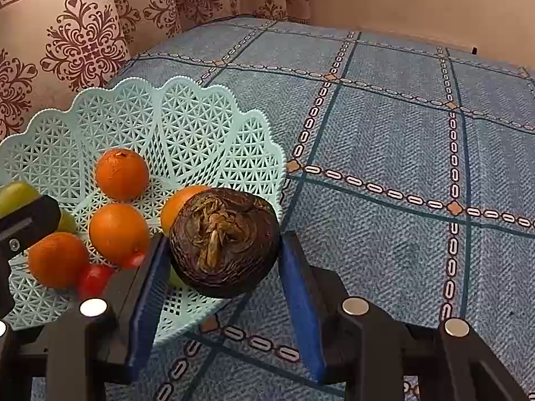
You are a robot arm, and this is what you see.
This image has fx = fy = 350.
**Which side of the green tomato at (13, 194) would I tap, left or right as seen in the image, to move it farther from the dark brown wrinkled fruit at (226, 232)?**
Right

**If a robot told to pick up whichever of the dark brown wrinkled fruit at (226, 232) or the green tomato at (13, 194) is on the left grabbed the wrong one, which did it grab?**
The dark brown wrinkled fruit

